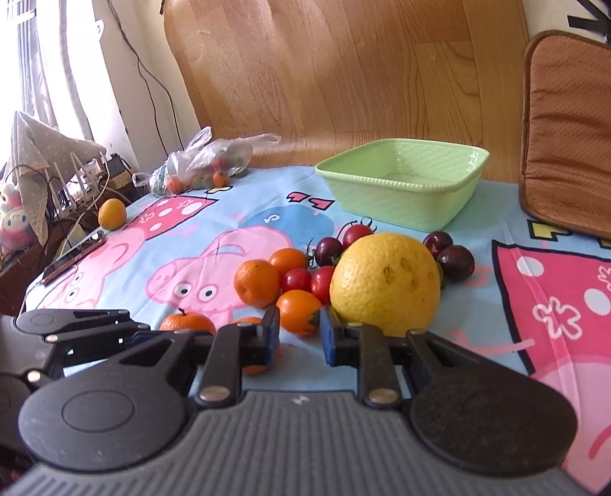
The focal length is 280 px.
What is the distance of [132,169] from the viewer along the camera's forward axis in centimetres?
75.4

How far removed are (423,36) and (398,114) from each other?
141 mm

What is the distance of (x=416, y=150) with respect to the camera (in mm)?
360

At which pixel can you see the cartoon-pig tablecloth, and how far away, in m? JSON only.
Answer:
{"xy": [214, 244], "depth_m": 0.331}

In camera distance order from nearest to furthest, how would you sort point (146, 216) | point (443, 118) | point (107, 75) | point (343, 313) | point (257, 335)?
point (257, 335)
point (343, 313)
point (443, 118)
point (146, 216)
point (107, 75)

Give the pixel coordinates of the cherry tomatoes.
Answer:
(323,282)

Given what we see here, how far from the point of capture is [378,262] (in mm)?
145

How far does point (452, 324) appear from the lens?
0.524ft

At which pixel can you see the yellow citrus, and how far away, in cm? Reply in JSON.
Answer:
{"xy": [386, 282], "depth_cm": 14.1}

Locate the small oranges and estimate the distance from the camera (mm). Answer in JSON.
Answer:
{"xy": [257, 283], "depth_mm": 207}

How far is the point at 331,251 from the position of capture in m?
0.23

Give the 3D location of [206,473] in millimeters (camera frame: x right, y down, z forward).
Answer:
(-15, 38, 34)

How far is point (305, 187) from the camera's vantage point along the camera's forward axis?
41.4cm

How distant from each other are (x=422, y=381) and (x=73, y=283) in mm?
489

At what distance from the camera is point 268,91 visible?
1.713 ft

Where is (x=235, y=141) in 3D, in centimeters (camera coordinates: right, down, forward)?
(-12.4, -20.2, 52.6)

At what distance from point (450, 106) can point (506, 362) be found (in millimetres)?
370

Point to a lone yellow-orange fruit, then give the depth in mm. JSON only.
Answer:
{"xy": [112, 214], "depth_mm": 477}

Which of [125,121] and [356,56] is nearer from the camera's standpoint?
[356,56]

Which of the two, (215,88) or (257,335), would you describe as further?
(215,88)

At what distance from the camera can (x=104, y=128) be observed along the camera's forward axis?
30.11 inches

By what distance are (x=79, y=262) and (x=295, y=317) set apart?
468 millimetres

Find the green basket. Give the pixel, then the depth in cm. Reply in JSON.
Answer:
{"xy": [405, 183], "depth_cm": 22.4}
